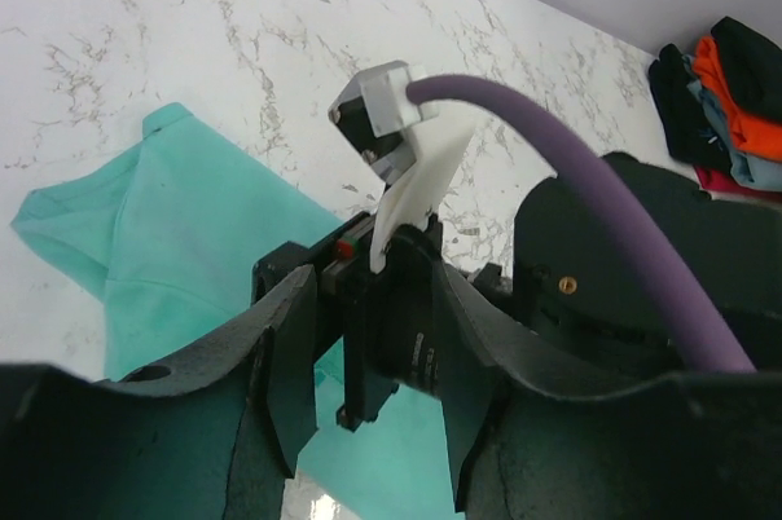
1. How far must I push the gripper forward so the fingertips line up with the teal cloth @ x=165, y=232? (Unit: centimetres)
15.0 centimetres
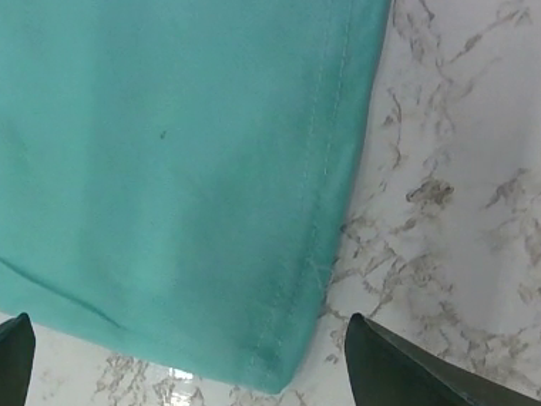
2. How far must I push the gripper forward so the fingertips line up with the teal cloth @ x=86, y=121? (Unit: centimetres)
9.3 centimetres
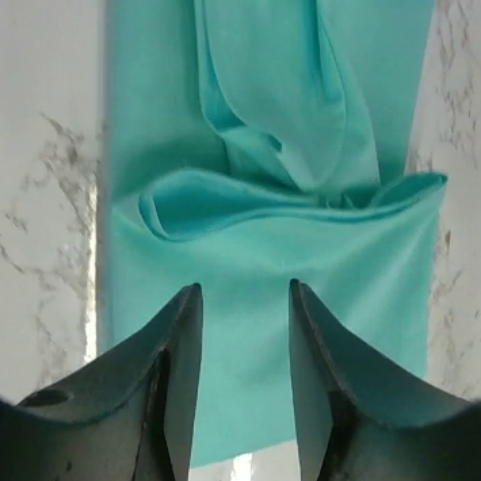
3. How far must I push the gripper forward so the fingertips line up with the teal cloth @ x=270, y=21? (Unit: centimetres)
19.1 centimetres
